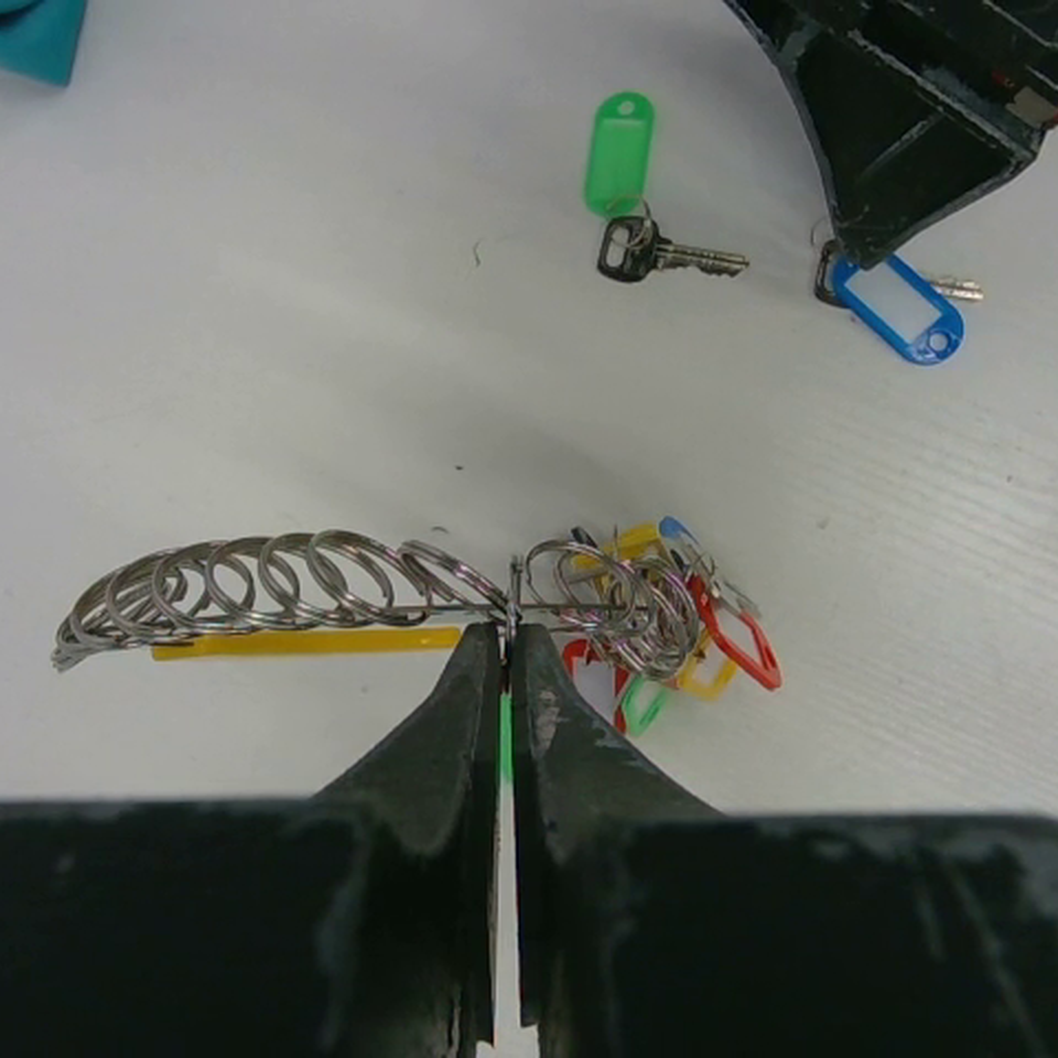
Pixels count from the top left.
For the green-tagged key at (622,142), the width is 2.1 centimetres.
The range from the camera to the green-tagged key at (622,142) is 30.9 centimetres.
